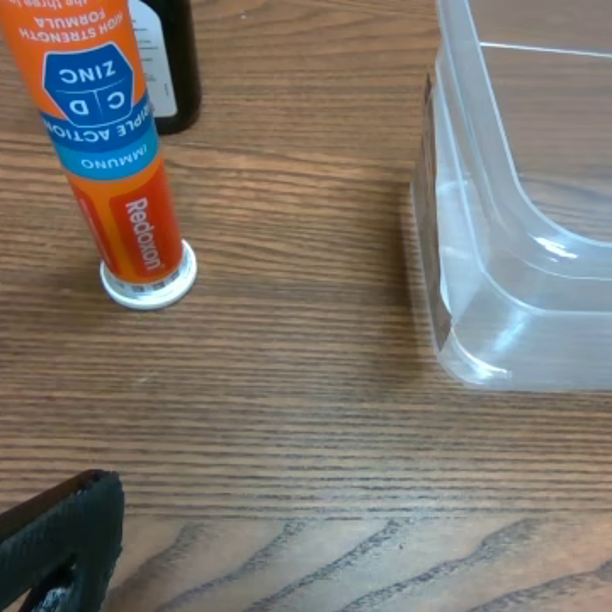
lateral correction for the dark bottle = left: 8.9 cm
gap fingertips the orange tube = 11.5 cm
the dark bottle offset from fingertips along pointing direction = 17.4 cm
